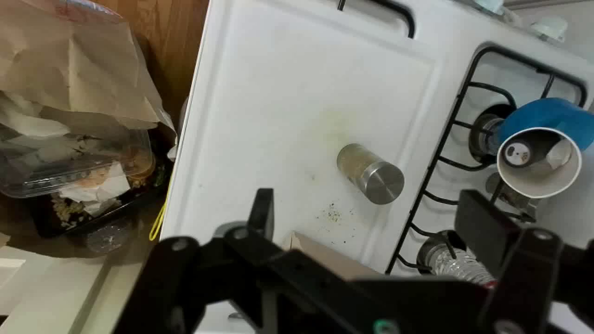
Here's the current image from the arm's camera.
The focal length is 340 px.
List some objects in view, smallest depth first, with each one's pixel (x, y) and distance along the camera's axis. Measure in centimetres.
metal spice shaker: [381, 182]; 35.0 cm
white gas stove: [279, 87]; 38.6 cm
cardboard box: [347, 268]; 43.2 cm
crumpled white napkin: [19, 114]; 44.3 cm
crumpled white napkin: [560, 153]; 44.4 cm
brown paper bag: [80, 56]; 49.3 cm
black food tray: [48, 224]; 53.5 cm
clear plastic bottle: [466, 266]; 54.4 cm
clear plastic container: [30, 166]; 54.8 cm
crumpled white napkin: [116, 183]; 58.1 cm

